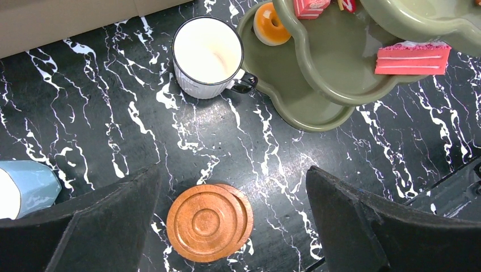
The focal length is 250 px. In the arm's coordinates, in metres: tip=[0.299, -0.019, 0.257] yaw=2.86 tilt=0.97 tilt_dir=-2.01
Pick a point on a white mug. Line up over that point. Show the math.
White mug: at (207, 48)
Going straight down, the gripper lands at: (199, 160)
Gap right in the image ≈ 0.001 m
Gap up in the image ≈ 0.140 m
Image right, in the arm's axes = (cos(yaw), sin(yaw)) = (cos(2.86), sin(2.86)) = (-0.961, 0.278)
Image up, in the arm's axes = (-sin(yaw), cos(yaw)) = (-0.278, -0.961)
Move = gap right × image right + gap up × image up = 0.001 × (-0.961, 0.278) + 0.140 × (-0.278, -0.961) = (-0.040, -0.134) m
Target = tip + move = (0.299, -0.019) + (-0.040, -0.134) = (0.259, -0.153) m
Length of the move = √((-0.040)² + (-0.134)²) = 0.140 m
Lined up to begin with (within 0.02 m)? 0.140 ≥ 0.02, so no
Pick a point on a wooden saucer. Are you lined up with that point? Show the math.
Wooden saucer: at (206, 224)
Going straight down, the gripper lands at: (199, 160)
Gap right in the image ≈ 0.009 m
Gap up in the image ≈ -0.091 m
Image right, in the arm's axes = (cos(yaw), sin(yaw)) = (cos(2.86), sin(2.86)) = (-0.961, 0.278)
Image up, in the arm's axes = (-sin(yaw), cos(yaw)) = (-0.278, -0.961)
Move = gap right × image right + gap up × image up = 0.009 × (-0.961, 0.278) + (-0.091) × (-0.278, -0.961) = (0.017, 0.090) m
Target = tip + move = (0.299, -0.019) + (0.017, 0.090) = (0.316, 0.071) m
Length of the move = √(0.017² + 0.090²) = 0.092 m
Lined up (within 0.02 m)? 0.092 ≥ 0.02, so no
